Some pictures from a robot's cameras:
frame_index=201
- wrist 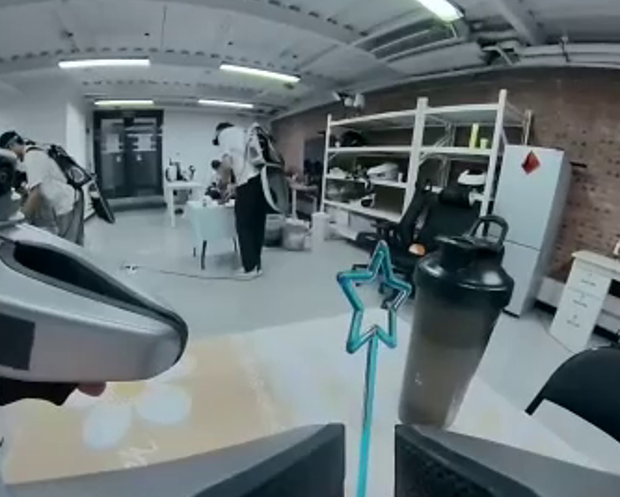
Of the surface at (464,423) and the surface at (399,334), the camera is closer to the surface at (464,423).
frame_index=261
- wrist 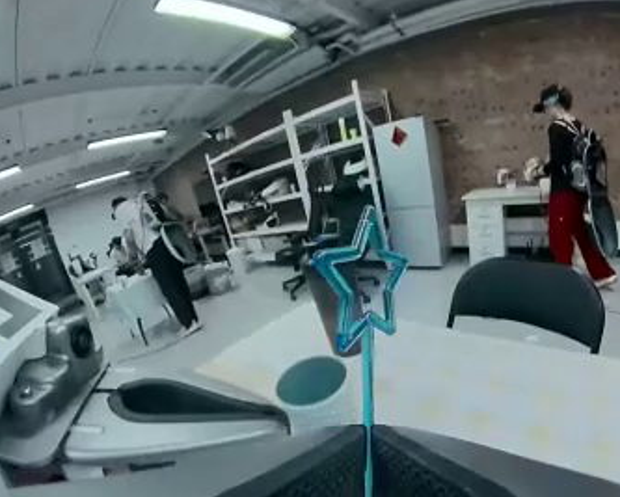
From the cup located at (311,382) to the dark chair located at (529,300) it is 0.7m.
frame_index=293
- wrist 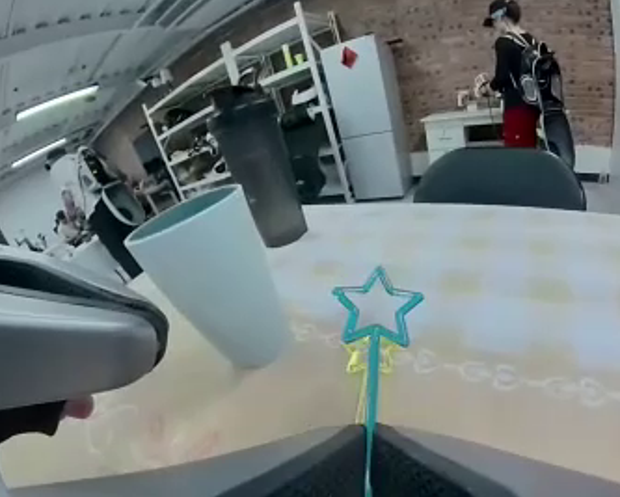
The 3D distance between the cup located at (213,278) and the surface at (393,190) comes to 2.7m.
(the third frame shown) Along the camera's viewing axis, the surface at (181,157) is 4.0m out.
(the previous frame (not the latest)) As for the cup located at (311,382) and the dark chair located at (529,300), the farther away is the dark chair.
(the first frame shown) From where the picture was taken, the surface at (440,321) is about 0.2m away.
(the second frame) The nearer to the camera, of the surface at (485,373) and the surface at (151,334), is the surface at (485,373).
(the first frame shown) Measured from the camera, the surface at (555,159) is 1.7m away.
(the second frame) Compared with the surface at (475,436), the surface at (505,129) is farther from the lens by 2.0m.
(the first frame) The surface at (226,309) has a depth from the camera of 2.3m.
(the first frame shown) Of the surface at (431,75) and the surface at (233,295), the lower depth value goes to the surface at (233,295).
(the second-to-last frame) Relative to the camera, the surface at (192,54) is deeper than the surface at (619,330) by 1.9m.
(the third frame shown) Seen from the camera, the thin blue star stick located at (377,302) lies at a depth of 0.2m.
